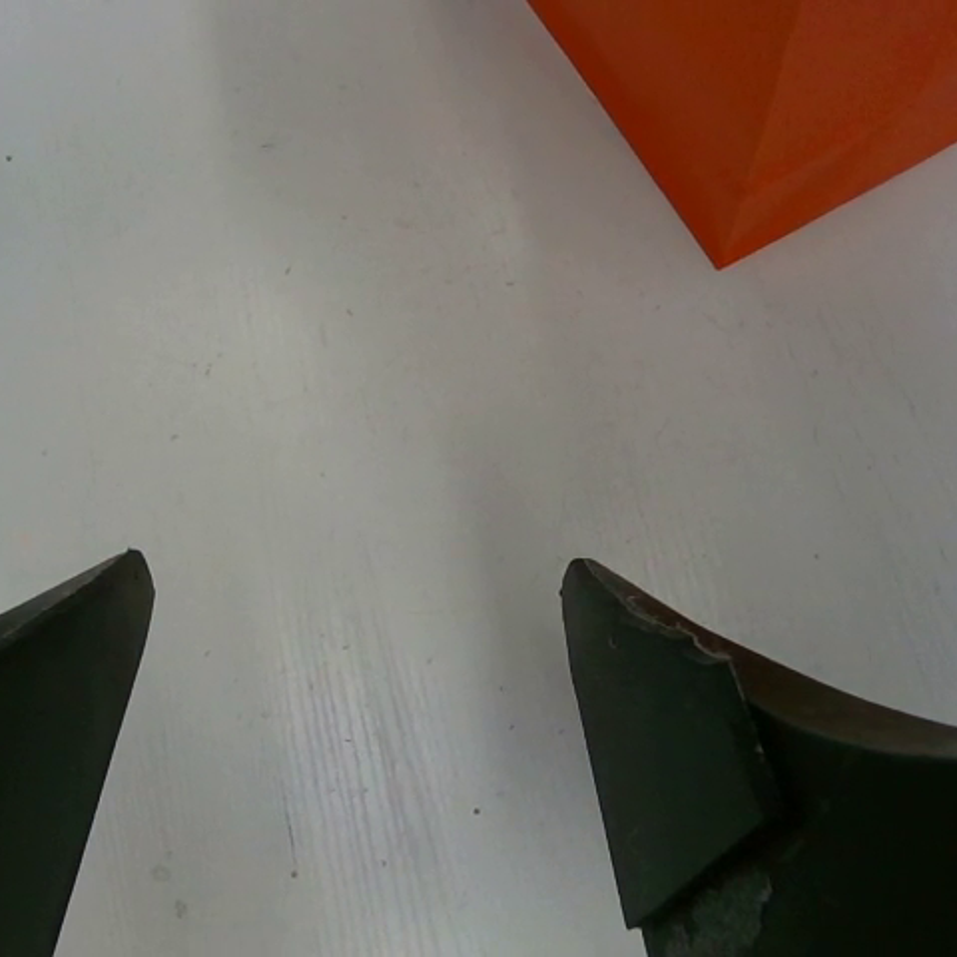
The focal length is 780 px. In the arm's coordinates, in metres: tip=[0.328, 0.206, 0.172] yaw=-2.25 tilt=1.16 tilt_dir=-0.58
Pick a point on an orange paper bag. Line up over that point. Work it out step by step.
Orange paper bag: at (766, 110)
Going straight down, the gripper lands at: (456, 638)
Offset right in the image ≈ 0.101 m
Offset up in the image ≈ 0.136 m
Image right, in the arm's axes = (cos(yaw), sin(yaw)) = (cos(-2.25), sin(-2.25)) = (-0.628, -0.778)
Image up, in the arm's axes = (-sin(yaw), cos(yaw)) = (0.778, -0.628)
Move = offset right × image right + offset up × image up = 0.101 × (-0.628, -0.778) + 0.136 × (0.778, -0.628) = (0.042, -0.164) m
New position = tip + move = (0.328, 0.206) + (0.042, -0.164) = (0.370, 0.042) m
Distance to move = √(0.042² + (-0.164)²) = 0.169 m
Lined up to begin with (within 0.02 m)? 0.169 ≥ 0.02, so no
